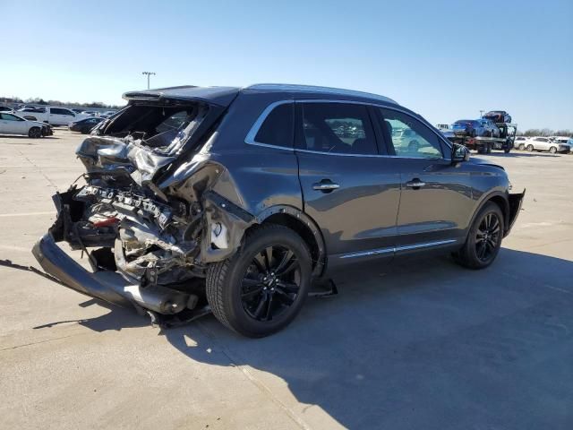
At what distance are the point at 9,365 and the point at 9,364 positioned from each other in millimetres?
28

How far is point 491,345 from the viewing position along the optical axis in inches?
150

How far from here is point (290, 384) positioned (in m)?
3.14

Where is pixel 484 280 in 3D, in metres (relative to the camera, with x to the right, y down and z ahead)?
(2.25, 0.75, 5.41)

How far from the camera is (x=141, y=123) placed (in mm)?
4605

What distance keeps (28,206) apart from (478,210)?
23.7ft

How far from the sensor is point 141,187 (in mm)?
3861

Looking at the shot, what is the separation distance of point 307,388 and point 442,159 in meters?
3.03

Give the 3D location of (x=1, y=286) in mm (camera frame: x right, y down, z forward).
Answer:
(-2720, 679, 4551)

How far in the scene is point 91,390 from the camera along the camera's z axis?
2.98m

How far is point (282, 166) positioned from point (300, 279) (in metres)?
0.95

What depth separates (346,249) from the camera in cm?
423

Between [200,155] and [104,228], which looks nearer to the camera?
[200,155]

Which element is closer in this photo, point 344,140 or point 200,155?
point 200,155

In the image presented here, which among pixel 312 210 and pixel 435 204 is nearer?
pixel 312 210

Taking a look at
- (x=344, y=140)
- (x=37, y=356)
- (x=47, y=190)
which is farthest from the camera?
(x=47, y=190)

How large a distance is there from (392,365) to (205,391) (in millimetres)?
1341

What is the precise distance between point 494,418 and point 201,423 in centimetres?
174

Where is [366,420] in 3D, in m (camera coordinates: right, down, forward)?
(0.47, 1.20, 2.79)

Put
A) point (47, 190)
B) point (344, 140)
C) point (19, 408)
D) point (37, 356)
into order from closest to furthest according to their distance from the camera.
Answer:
point (19, 408)
point (37, 356)
point (344, 140)
point (47, 190)

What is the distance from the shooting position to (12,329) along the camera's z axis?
3.74m

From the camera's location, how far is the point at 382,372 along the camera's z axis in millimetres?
3328

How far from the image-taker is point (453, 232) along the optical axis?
17.3ft
